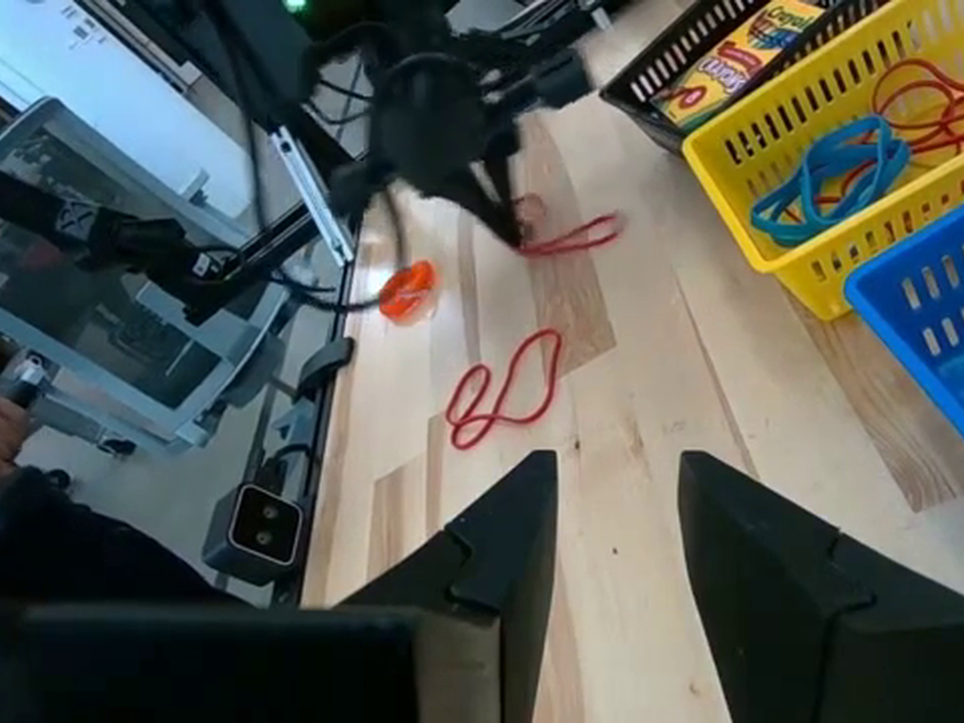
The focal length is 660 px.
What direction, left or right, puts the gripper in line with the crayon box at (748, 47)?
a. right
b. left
a. right
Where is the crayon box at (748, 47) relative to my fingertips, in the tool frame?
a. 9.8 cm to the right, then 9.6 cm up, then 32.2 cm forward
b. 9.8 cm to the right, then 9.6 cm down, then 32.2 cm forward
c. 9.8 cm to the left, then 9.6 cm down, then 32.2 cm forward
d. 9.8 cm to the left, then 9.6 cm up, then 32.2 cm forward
a. 9.8 cm to the right, then 9.6 cm up, then 32.2 cm forward
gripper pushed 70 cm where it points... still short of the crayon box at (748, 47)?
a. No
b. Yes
a. No
